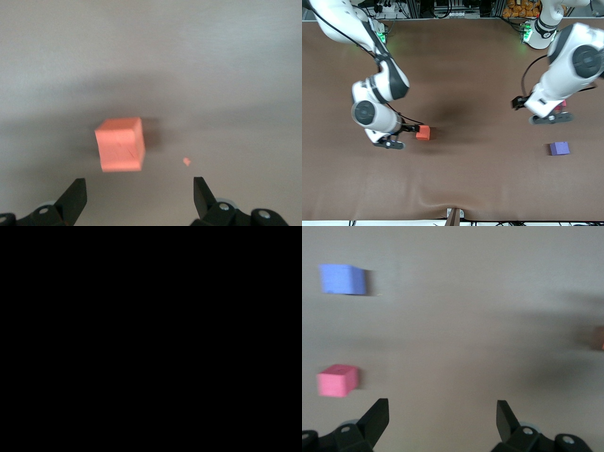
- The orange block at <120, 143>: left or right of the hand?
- Left!
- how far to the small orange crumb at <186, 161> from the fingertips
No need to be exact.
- The gap is 18 cm.
